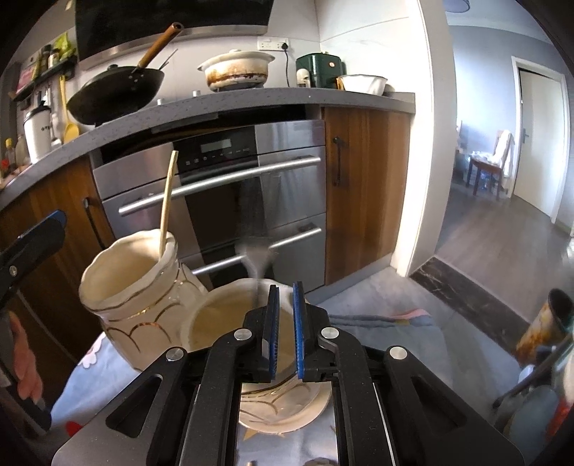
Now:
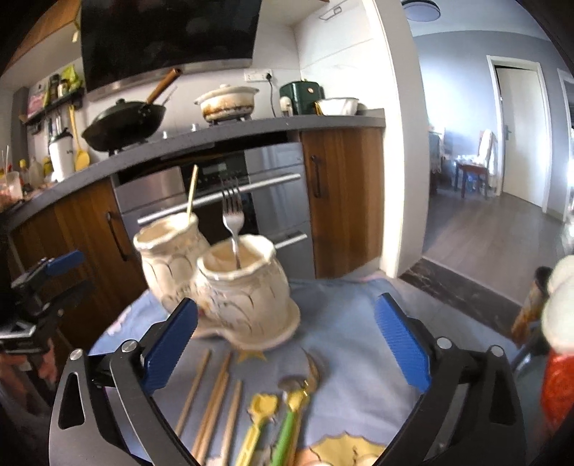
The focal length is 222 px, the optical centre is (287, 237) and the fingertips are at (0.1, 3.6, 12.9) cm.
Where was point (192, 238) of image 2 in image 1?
[168, 287]
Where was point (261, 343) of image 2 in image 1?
[277, 427]
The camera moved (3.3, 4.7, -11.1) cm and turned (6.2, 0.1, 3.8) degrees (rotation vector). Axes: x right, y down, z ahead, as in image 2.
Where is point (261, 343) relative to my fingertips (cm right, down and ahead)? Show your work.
In image 1: (277, 427)
Lens distortion: too large to triangulate
Depth by eye ~ 22.5 cm
Right of the camera ~ -2.9 cm
Down from the camera ~ 11.9 cm
From the fingertips = (right, down, depth) - fingertips = (-2.9, 11.9, 22.5) - (0.1, 3.6, 12.9) = (-3.0, 8.3, 9.6) cm
Between the fingers? no
